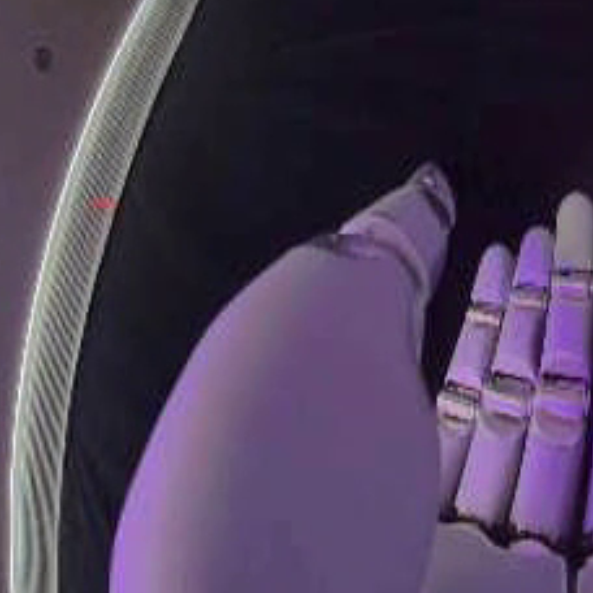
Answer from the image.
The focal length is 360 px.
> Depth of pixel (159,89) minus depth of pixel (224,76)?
about 20.9cm
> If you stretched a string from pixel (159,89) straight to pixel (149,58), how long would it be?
about 10.6cm
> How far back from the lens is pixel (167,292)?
about 87.2cm
